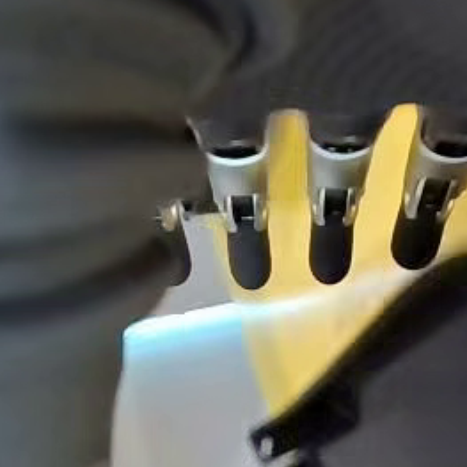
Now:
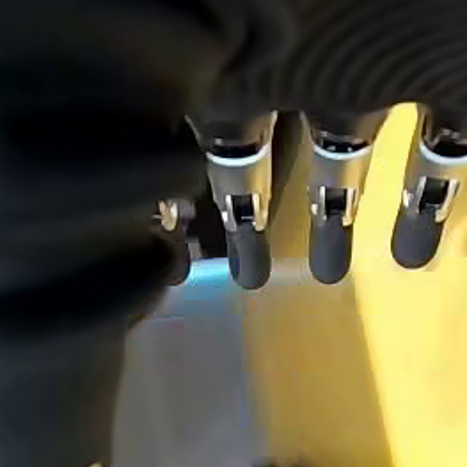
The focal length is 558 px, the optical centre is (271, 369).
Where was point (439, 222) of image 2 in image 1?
on the gripper
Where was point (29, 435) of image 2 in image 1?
on the gripper
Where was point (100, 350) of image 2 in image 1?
on the gripper
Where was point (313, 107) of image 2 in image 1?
on the gripper
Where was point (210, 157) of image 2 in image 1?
on the gripper
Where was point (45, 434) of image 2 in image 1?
on the gripper
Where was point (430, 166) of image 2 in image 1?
on the gripper
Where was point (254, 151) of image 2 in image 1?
on the gripper
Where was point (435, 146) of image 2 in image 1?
on the gripper
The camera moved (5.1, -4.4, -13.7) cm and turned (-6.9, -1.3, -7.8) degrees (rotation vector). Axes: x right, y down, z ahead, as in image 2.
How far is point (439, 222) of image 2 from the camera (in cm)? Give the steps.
Match in image 1: it moves with the camera, so can't triangulate
Depth by eye ≈ 14.5 cm
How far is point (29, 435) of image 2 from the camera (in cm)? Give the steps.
Match in image 1: it moves with the camera, so can't triangulate
Depth by eye ≈ 6.5 cm
